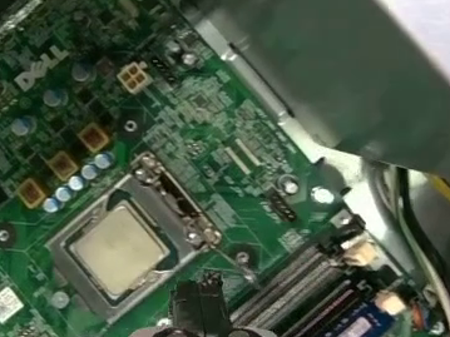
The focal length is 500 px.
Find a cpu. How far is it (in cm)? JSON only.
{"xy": [119, 249], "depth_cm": 21.3}
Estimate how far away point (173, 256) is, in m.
0.213
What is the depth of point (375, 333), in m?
0.189
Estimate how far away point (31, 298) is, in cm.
21.9
